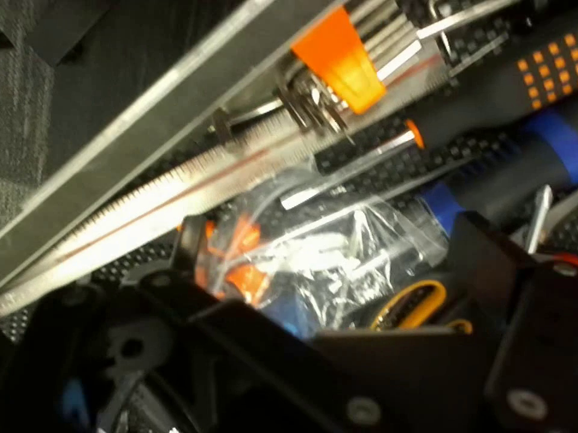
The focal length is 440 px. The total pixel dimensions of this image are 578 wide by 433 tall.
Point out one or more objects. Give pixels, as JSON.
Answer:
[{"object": "pulled-out drawer", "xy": [121, 156]}]

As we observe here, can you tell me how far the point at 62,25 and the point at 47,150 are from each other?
315 mm

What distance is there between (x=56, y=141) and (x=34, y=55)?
20.2 centimetres

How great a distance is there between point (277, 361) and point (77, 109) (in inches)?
44.42

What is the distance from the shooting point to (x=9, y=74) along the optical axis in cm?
101.3

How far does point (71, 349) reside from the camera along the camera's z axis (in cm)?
8.5

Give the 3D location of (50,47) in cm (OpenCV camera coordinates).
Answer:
(-51.6, -36.7, 93.2)

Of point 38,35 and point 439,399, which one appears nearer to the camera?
point 439,399

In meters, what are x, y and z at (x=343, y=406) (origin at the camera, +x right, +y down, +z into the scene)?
(0.008, 0.030, 0.069)

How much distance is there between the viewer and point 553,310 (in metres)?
0.096

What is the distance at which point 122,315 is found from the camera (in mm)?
100

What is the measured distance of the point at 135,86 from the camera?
40.38 inches

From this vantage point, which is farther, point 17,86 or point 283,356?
point 17,86

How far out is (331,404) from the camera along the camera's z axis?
0.069m

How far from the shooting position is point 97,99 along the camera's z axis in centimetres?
103.5

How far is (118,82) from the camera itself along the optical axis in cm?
102.2
